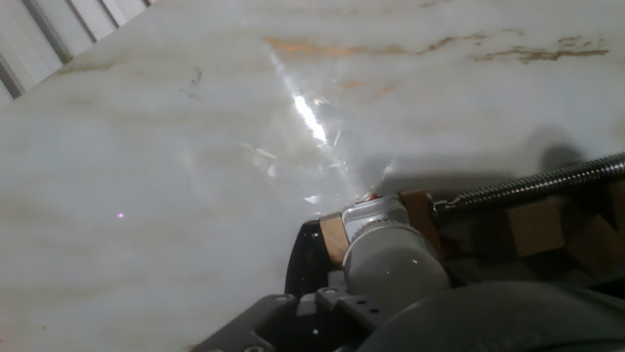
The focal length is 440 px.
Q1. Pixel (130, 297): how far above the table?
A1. Its height is 0.000 m.

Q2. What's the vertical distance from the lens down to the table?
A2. The camera is at 0.309 m.

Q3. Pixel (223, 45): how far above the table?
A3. Its height is 0.000 m.

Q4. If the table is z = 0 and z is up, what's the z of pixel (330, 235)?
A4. It's 0.028 m up.

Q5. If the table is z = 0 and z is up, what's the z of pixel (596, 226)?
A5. It's 0.029 m up.

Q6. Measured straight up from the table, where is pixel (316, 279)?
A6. Its height is 0.027 m.

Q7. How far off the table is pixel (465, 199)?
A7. It's 0.016 m up.

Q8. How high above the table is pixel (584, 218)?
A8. It's 0.023 m up.

